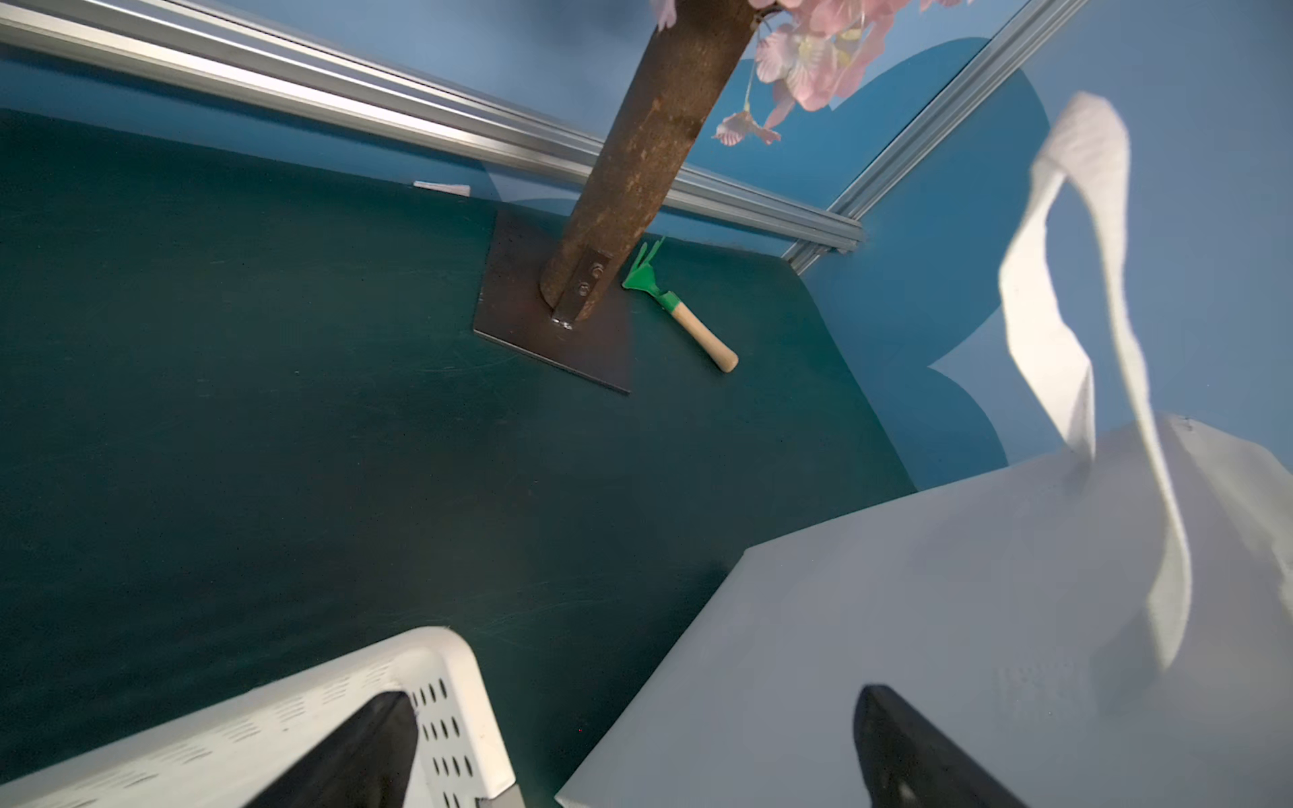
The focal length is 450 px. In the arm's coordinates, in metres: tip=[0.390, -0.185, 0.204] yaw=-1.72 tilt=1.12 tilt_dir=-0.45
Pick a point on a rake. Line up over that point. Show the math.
Rake: pixel (671, 308)
Going straight down, the gripper lands at: (494, 716)
Offset right in the image ≈ 0.147 m
Offset up in the image ≈ 0.350 m
Image right, in the arm's axes = (cos(yaw), sin(yaw)) = (cos(-1.72), sin(-1.72)) = (-0.149, -0.989)
Image up, in the arm's axes = (-sin(yaw), cos(yaw)) = (0.989, -0.149)
Move = offset right × image right + offset up × image up = 0.147 × (-0.149, -0.989) + 0.350 × (0.989, -0.149) = (0.324, -0.198) m
Target = tip + move = (0.390, -0.185) + (0.324, -0.198) = (0.714, -0.383) m
Length of the move = √(0.324² + (-0.198)²) = 0.380 m
Lined up already (within 0.02 m)? 0.380 ≥ 0.02, so no
